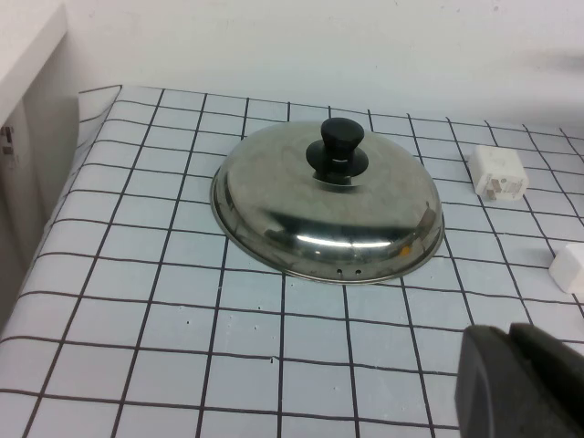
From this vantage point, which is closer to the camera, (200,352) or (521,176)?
(200,352)

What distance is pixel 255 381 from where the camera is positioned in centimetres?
35.9

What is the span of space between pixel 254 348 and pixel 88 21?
1.436ft

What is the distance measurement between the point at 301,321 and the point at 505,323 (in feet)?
0.523

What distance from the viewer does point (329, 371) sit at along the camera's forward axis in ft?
1.224

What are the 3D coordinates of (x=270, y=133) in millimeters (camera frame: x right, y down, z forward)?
(-17, -89, 527)

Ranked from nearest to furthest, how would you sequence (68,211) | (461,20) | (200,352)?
(200,352), (68,211), (461,20)

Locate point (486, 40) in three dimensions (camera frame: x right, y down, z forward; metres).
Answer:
(0.227, -0.213, 0.636)

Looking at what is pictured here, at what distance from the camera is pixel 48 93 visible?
0.670 m

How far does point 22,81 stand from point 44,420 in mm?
331

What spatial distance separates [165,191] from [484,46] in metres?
0.406

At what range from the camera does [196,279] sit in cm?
42.2

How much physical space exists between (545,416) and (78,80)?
0.678m

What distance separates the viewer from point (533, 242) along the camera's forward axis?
510mm

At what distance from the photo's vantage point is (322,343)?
0.390 meters

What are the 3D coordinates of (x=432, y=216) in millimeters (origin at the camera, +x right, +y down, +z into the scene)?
(123, -9, 475)

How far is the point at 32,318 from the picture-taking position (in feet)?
1.243

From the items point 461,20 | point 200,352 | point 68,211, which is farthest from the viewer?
point 461,20

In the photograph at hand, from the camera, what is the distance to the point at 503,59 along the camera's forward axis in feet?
2.138

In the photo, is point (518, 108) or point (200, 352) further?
point (518, 108)

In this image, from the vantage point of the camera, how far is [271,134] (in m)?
0.524

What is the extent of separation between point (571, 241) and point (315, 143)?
0.257 m

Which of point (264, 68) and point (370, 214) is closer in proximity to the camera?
point (370, 214)
